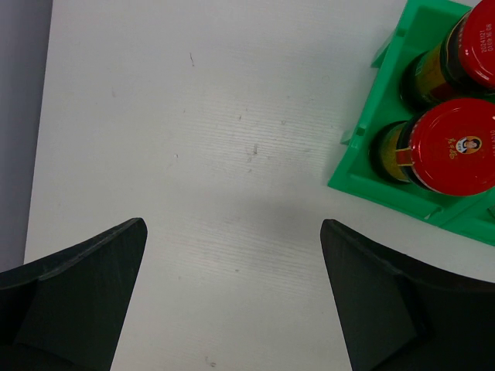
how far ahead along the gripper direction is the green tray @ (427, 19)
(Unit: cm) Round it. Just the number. 18
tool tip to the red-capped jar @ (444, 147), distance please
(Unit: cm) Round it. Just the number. 13
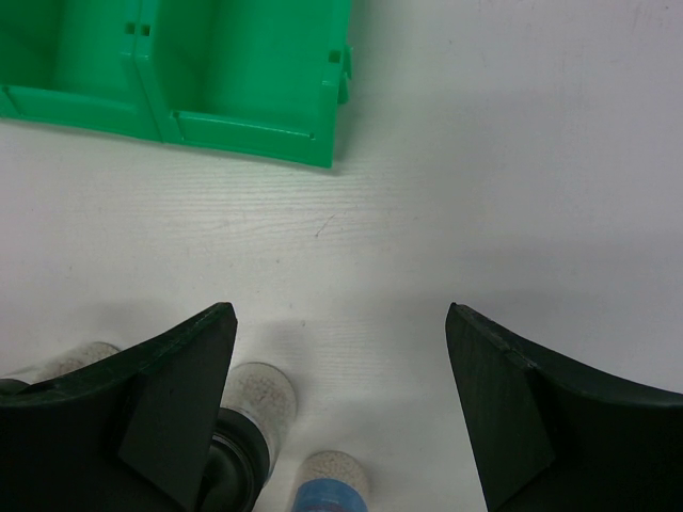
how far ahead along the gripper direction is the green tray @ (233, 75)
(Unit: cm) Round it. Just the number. 22
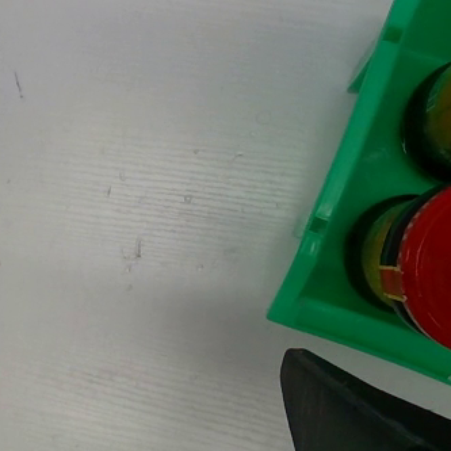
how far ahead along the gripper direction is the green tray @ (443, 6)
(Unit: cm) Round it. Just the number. 18
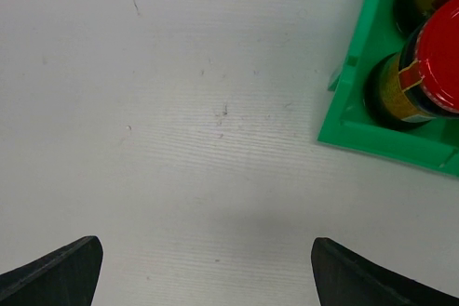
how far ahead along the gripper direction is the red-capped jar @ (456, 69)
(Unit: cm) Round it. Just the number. 10
